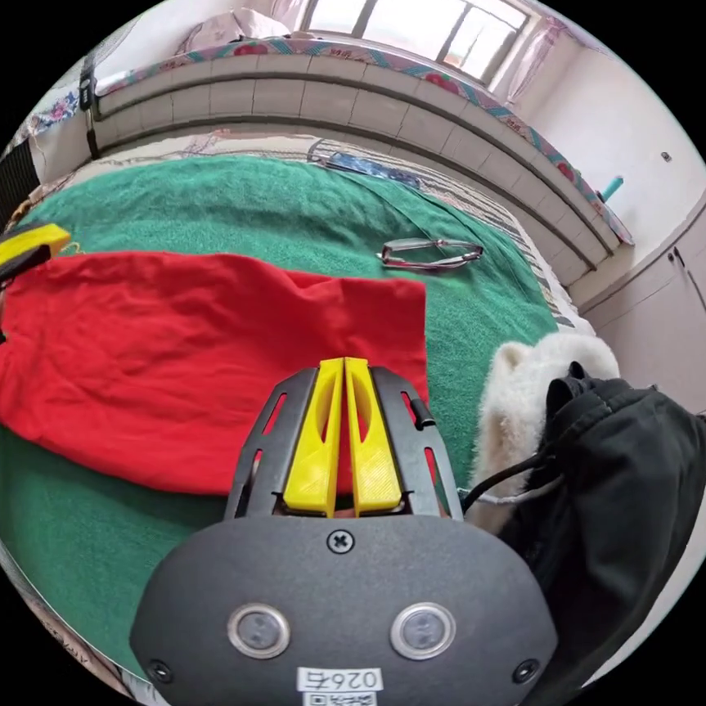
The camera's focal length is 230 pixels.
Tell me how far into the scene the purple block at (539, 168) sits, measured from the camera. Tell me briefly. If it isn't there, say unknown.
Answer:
unknown
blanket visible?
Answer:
Yep
